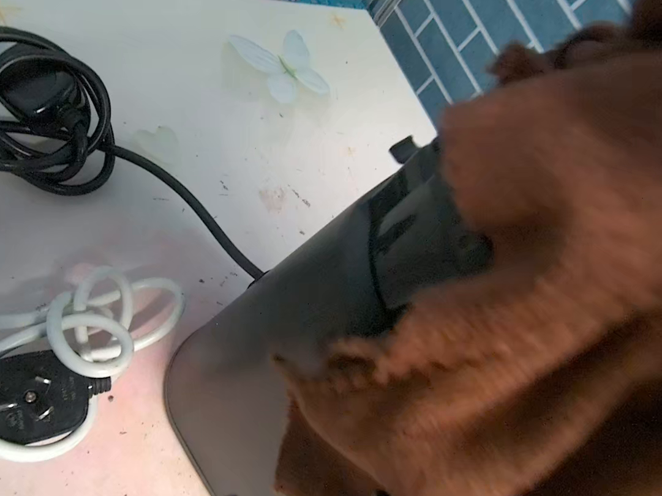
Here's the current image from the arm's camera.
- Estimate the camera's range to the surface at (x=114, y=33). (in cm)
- approximately 33.0 cm
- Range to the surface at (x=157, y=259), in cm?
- approximately 27.7 cm
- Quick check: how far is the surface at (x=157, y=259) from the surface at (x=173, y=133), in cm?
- approximately 10.5 cm
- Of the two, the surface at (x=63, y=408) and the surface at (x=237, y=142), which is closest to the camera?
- the surface at (x=63, y=408)
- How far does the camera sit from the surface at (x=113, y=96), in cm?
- approximately 30.7 cm
